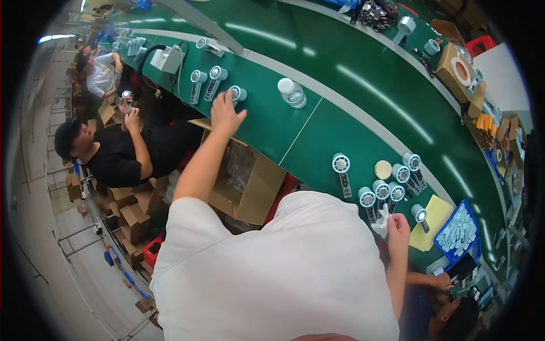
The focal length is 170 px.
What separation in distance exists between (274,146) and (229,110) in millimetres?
221

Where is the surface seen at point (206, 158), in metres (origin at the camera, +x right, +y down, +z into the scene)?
(-0.160, -0.038, 0.409)

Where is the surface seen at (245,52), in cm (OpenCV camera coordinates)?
(-11.1, -50.5, 59.3)

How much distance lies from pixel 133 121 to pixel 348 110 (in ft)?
3.669

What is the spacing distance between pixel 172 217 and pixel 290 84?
396mm

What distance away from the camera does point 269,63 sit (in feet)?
1.903

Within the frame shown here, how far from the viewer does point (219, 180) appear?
1372mm

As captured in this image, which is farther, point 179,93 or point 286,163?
point 179,93

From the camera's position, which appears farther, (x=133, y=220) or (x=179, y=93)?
(x=133, y=220)

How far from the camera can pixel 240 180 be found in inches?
50.98

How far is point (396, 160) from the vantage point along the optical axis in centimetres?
50.8

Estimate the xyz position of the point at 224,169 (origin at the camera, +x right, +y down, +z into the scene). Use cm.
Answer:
(-38.0, -3.6, 135.4)

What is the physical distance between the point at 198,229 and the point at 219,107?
391 millimetres

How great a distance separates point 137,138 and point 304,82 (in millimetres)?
948

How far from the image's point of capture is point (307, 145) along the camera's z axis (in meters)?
0.604

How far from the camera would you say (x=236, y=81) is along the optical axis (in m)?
0.621

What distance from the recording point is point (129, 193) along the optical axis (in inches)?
68.85

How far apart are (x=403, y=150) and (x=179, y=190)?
2.315 ft

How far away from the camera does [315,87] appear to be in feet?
1.821

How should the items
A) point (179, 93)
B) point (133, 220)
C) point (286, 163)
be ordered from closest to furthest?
1. point (286, 163)
2. point (179, 93)
3. point (133, 220)

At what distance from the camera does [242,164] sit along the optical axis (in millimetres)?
1311

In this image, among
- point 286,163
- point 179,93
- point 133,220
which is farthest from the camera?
point 133,220
